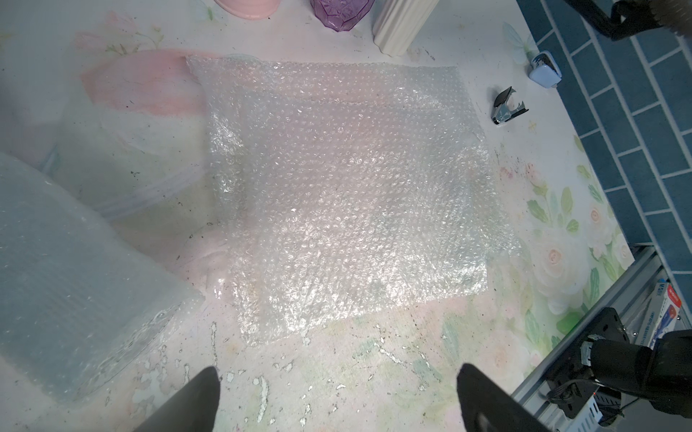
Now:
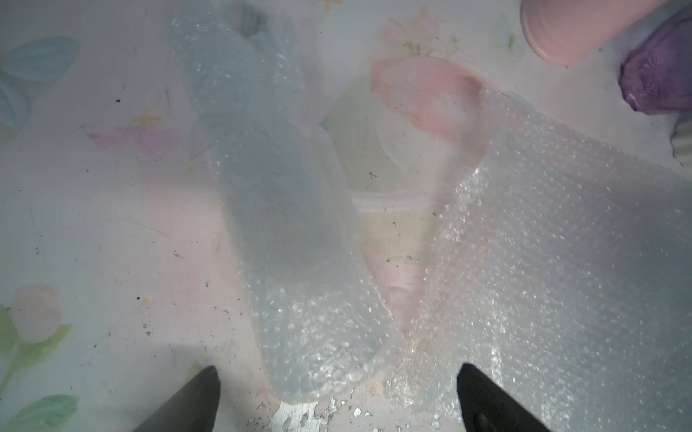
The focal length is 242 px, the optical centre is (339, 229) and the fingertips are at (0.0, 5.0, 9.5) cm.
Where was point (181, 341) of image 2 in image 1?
out of view
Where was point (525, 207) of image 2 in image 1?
[280, 136]
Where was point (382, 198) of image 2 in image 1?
[155, 188]
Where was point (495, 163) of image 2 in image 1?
[235, 113]
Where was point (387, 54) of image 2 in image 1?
[93, 63]
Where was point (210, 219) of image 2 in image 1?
out of view
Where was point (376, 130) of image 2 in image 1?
[117, 133]
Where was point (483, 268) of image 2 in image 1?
[274, 198]
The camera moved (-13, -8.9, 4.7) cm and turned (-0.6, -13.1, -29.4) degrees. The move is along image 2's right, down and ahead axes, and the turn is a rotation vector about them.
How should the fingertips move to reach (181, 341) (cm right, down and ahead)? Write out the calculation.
Match in image 1: out of view, so can't triangulate
Estimated depth ~ 21.4 cm
Right of the camera ~ -13.9 cm
Down from the camera ~ 9.2 cm
From the fingertips = (right, down, depth) - fingertips = (-13.9, 9.2, 21.4) - (0.0, 5.0, 9.5) = (-13.9, 4.2, 11.9) cm
If I closed now, would that point be between the fingertips? no
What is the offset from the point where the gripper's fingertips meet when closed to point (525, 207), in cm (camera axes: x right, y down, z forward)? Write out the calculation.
Match in image 1: (280, 136)
Lens distortion: small
With the camera's turn undone = (280, 136) rotated by (0.6, 13.1, 29.4) degrees = (387, 131)
Disparity in x = 387 - 525 = -138 px
Pixels from centre = 387 - 339 = 48 px
Depth = (focal length * move right - pixels from centre * move ahead) / disparity = (242 * (-13) - 48 * 4.7) / (-138) = (-3146 - 225.6) / (-138) = -3371.6 / (-138) = 24.4 cm
Right of the camera = (x - centre x) * depth / focal length = (525 - 339) * 24.4 / 242 = 18.8 cm
Down from the camera = (y - centre y) * depth / focal length = (207 - 229) * 24.4 / 242 = -2.2 cm
From the fingertips = (right, down, depth) - fingertips = (18.8, -2.2, 24.4) - (0.0, 5.0, 9.5) = (18.8, -7.2, 14.9) cm
If I closed now, would that point be between the fingertips? no
